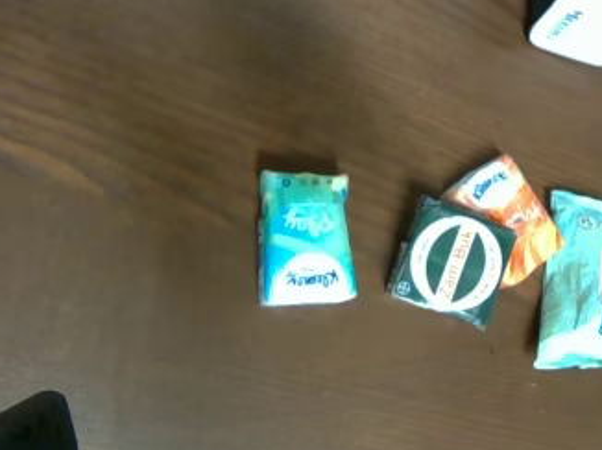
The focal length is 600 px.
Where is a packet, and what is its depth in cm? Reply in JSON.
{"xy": [307, 260], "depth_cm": 33.0}
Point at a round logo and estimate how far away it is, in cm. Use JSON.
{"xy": [442, 296], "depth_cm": 35.7}
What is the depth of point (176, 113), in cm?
35.6
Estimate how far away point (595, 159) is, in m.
0.462
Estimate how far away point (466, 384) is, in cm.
38.3
